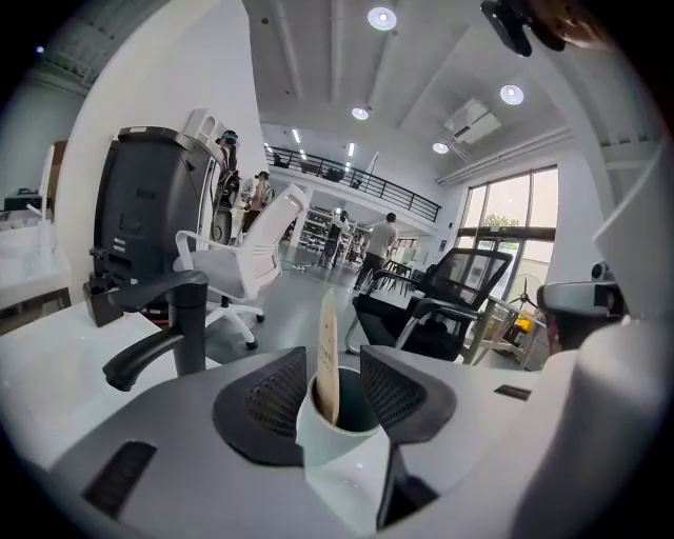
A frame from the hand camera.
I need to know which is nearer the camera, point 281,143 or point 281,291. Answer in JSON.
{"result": "point 281,291"}
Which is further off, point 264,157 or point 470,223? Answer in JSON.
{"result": "point 470,223"}
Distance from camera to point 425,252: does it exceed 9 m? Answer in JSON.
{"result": false}
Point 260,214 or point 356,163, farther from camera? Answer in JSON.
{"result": "point 356,163"}
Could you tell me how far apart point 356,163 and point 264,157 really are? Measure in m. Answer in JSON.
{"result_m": 4.10}
